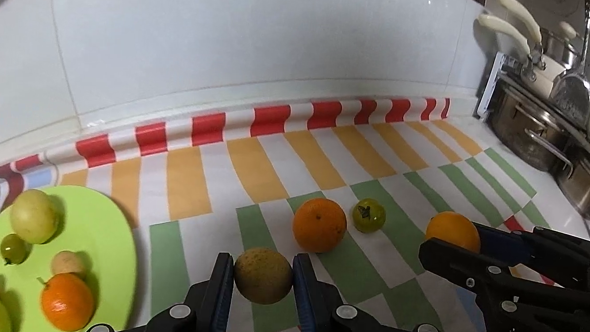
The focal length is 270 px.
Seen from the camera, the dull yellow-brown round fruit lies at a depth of 10.8 centimeters.
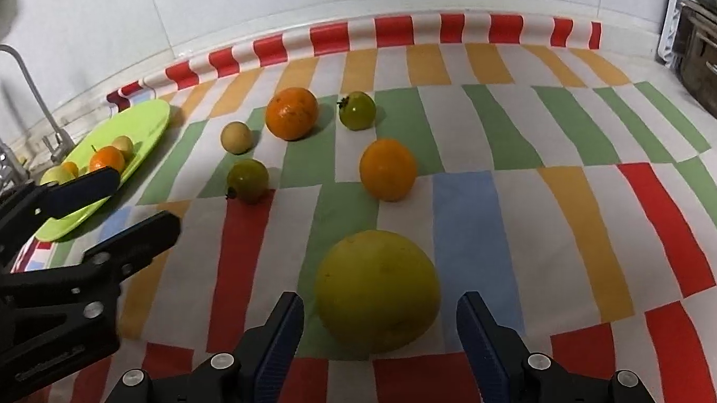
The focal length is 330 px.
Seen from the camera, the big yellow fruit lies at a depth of 10.7 centimeters.
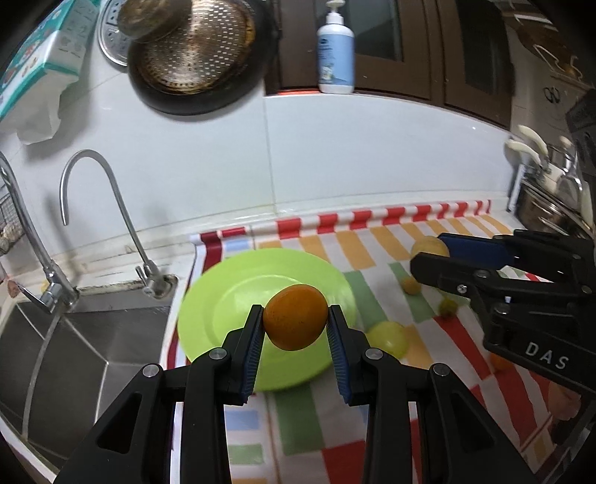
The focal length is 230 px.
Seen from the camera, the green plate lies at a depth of 29.8 centimeters.
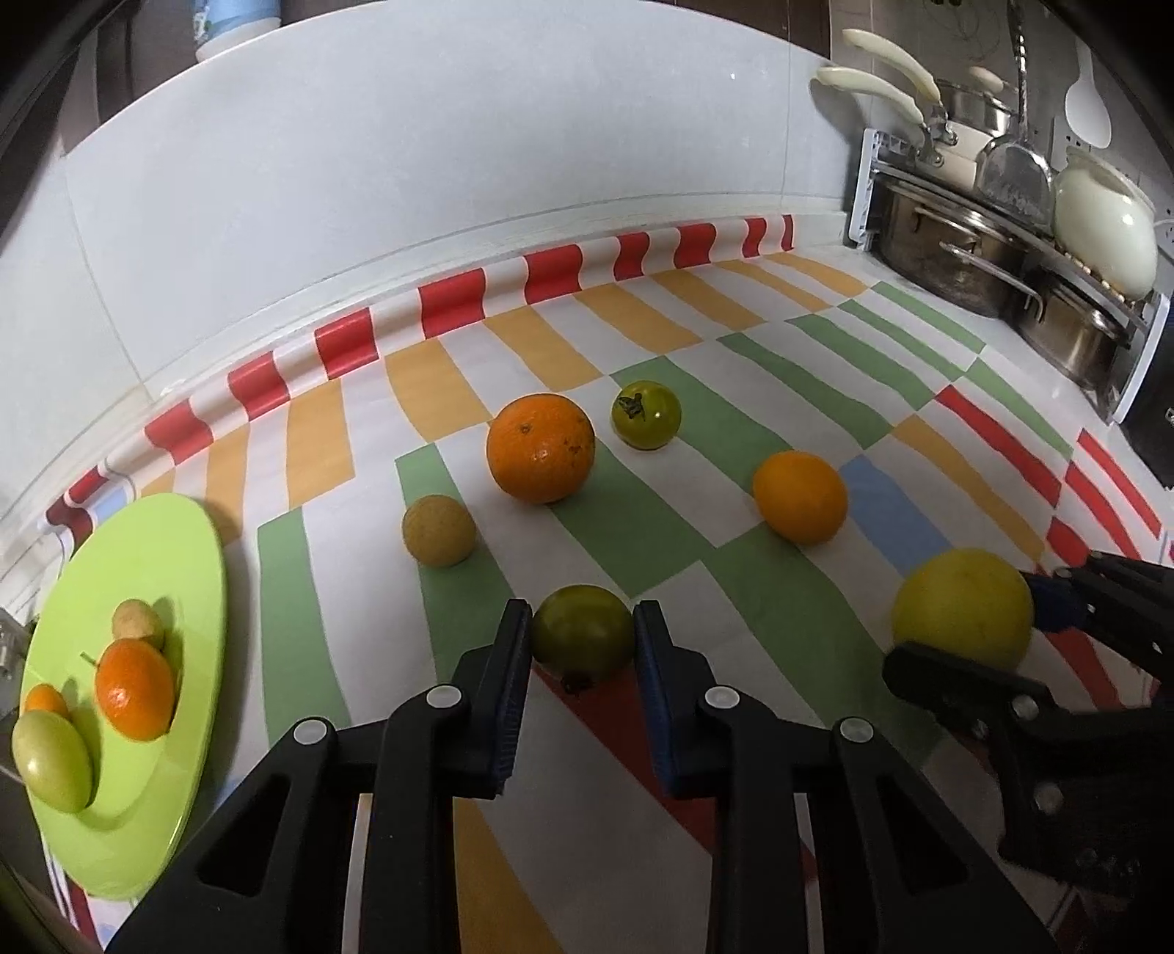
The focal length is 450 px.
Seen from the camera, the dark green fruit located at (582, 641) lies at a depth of 10.8 centimeters.
